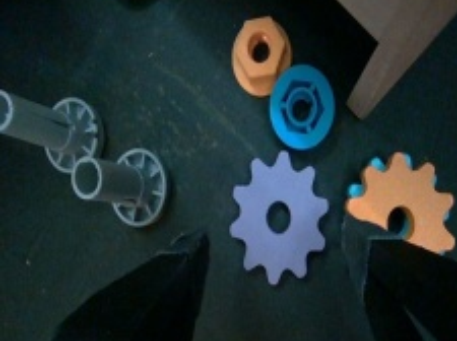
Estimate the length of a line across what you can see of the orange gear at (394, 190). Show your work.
Actual span ≈ 4.2 cm
Endpoints: (362, 176), (445, 214)
Span in the image = √((445 − 362)² + (214 − 176)²) = 91 px
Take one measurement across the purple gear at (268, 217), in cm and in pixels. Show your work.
Actual span ≈ 4.1 cm
Endpoints: (240, 214), (316, 223)
Span in the image = √((316 − 240)² + (223 − 214)²) = 77 px
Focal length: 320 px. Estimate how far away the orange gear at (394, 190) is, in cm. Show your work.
Depth = focal length × actual span ÷ span in the image = 320 × 4.2 ÷ 91 = 14.8 cm
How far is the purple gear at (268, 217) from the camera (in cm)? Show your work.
Depth = focal length × actual span ÷ span in the image = 320 × 4.1 ÷ 77 = 17.0 cm
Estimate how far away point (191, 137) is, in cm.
17.8
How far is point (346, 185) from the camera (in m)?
0.172
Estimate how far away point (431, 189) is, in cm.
15.3
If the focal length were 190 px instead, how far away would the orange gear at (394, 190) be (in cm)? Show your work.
Depth = focal length × actual span ÷ span in the image = 190 × 4.2 ÷ 91 = 8.8 cm
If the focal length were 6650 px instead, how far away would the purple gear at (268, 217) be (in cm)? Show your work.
Depth = focal length × actual span ÷ span in the image = 6650 × 4.1 ÷ 77 = 354.1 cm
